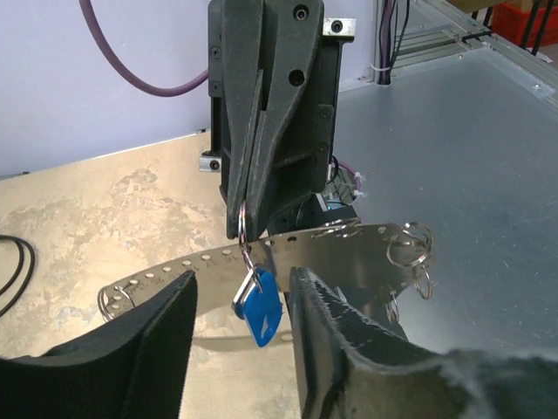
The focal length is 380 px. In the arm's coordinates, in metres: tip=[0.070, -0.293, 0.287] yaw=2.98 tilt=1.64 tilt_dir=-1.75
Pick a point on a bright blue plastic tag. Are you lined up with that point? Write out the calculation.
Bright blue plastic tag: at (263, 305)
Spot straight below the gripper: (249, 278)
Gap right in the picture ≈ 0.004 m
Gap up in the picture ≈ -0.007 m
Picture right, in the arm's axes = (cos(yaw), sin(yaw)) = (cos(2.98), sin(2.98)) = (-0.987, 0.161)
Picture up, in the arm's axes = (-sin(yaw), cos(yaw)) = (-0.161, -0.987)
Move = gap right × picture right + gap up × picture up = 0.004 × (-0.987, 0.161) + (-0.007) × (-0.161, -0.987) = (-0.003, 0.008) m
New position = tip + move = (0.070, -0.293) + (-0.003, 0.008) = (0.067, -0.285) m
Length of the move = √((-0.003)² + 0.008²) = 0.009 m
Lined up (within 0.02 m)? 0.009 < 0.02, so yes
